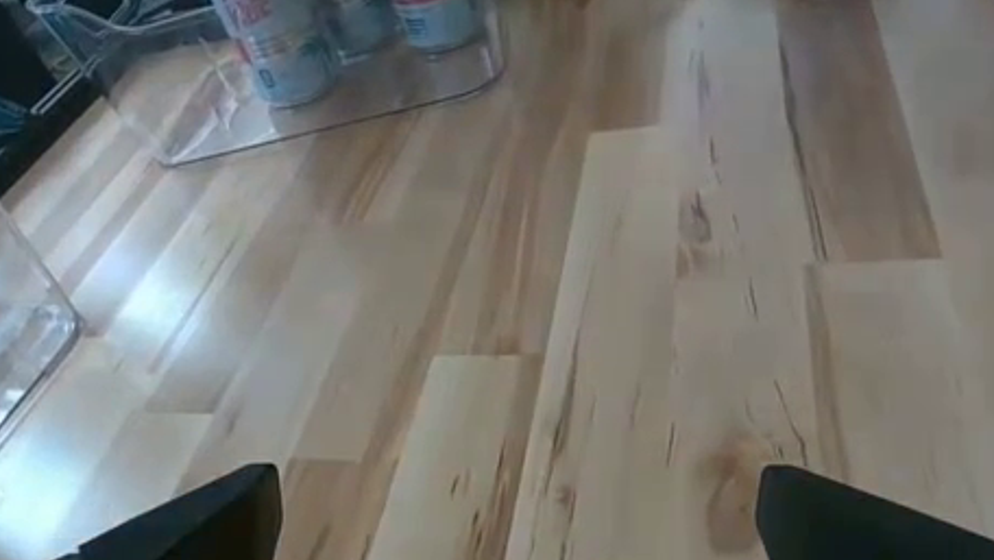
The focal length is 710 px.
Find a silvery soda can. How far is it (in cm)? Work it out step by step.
Position in the image: (447, 31)
Endpoints: (397, 15), (478, 15)
Span in the image = 478 - 397 = 81 px
Real span: about 4.5 cm
Depth = focal length * real span / span in the image = 710 * 4.5 / 81 = 39.4 cm
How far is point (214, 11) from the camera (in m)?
0.415
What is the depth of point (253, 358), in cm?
30.1
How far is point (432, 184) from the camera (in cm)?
35.2
